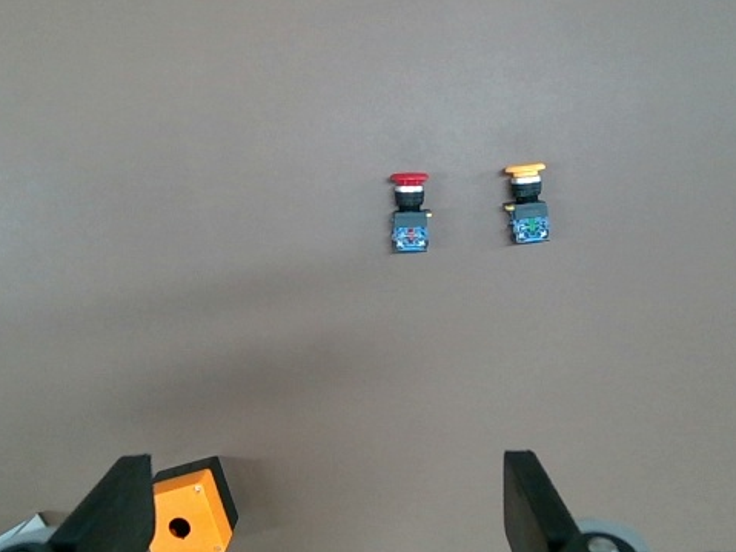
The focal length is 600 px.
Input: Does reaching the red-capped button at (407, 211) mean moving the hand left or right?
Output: right
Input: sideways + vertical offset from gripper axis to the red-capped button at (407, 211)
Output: 2.1 inches to the right and 1.8 inches up
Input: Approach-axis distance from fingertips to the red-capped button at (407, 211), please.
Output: approximately 17.0 inches
